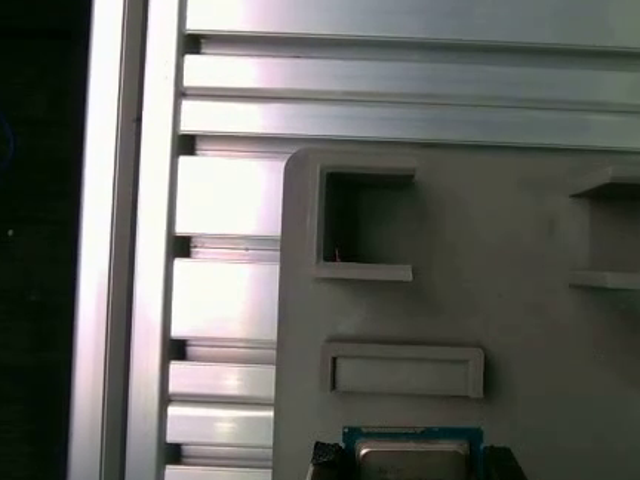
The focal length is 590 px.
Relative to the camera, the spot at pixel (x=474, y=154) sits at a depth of 21.8 cm.
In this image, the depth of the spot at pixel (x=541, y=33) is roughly 22.2 cm.
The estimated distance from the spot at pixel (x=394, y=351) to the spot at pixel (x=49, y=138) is 109.4 cm.
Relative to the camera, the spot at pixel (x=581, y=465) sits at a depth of 21.0 cm.
